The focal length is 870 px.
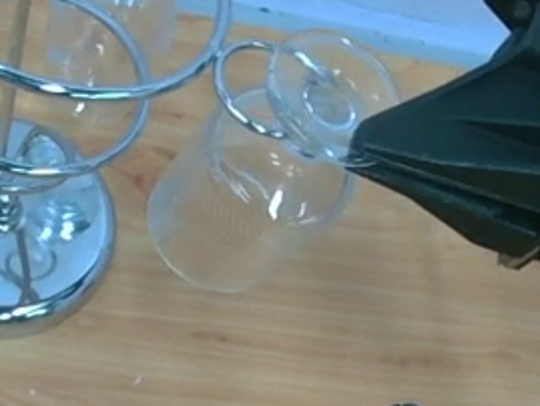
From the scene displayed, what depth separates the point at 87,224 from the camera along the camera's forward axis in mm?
527

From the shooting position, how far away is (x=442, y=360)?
23.65 inches

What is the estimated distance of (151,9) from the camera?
1.441 feet

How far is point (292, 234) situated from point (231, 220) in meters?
0.03

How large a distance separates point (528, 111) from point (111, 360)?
0.919 ft

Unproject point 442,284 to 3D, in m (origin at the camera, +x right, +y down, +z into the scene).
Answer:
(0.119, 0.059, 0.633)

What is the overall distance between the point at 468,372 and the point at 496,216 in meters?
0.30

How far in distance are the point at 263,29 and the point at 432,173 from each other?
0.40 meters

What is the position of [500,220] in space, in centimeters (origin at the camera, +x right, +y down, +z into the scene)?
(8.3, 0.7, 33.5)

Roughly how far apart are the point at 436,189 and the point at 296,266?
0.27m

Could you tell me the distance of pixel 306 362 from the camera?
0.56 metres

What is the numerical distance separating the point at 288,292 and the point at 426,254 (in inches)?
4.62

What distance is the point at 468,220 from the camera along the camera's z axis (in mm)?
337

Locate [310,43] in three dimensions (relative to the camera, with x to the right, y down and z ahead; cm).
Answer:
(1.3, -5.7, 32.8)

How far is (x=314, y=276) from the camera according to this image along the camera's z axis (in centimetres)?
59.5

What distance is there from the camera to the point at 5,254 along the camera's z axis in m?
0.49

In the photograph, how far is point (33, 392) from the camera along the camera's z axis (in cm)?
47.9

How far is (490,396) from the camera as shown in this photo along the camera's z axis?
1.972 feet
